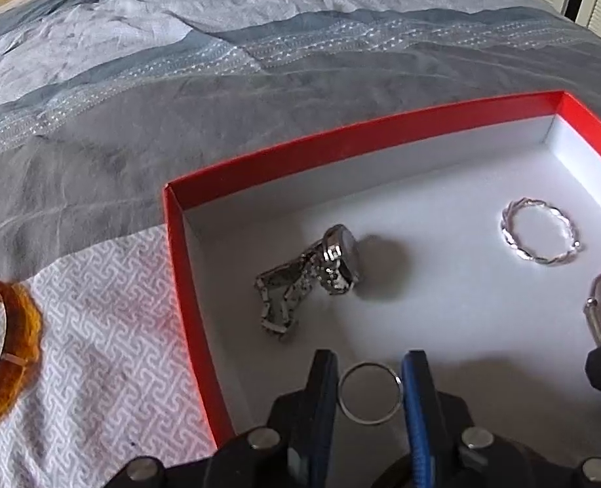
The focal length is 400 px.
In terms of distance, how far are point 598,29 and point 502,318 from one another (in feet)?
4.361

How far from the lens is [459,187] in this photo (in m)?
0.182

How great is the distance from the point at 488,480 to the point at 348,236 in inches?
4.01

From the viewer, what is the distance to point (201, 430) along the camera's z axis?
0.123 m

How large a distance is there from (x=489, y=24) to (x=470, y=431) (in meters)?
0.449

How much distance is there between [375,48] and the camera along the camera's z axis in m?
0.302

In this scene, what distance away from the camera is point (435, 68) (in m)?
0.271

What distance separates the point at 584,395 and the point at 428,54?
27.7 centimetres

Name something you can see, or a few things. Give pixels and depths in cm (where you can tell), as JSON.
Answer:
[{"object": "red box", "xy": [350, 137], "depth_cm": 15.9}, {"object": "silver watch", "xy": [311, 268], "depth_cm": 15.3}, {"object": "twisted silver bracelet", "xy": [541, 232]}, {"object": "small silver ring", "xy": [371, 394]}, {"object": "striped bedspread", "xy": [180, 33], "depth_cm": 35.3}]

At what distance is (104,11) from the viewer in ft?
1.539

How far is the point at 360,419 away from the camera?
0.123 metres

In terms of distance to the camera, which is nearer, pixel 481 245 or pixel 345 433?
pixel 345 433

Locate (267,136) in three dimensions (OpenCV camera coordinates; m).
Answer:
(-0.020, -0.059, 0.218)

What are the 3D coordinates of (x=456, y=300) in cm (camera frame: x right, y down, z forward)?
(6.1, 2.2, 14.8)

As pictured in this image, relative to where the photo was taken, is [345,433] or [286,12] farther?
[286,12]

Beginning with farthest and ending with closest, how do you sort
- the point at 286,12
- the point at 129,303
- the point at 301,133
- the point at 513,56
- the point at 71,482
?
the point at 286,12
the point at 513,56
the point at 301,133
the point at 129,303
the point at 71,482

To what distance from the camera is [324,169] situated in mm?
165

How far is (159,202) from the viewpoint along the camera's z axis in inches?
7.52
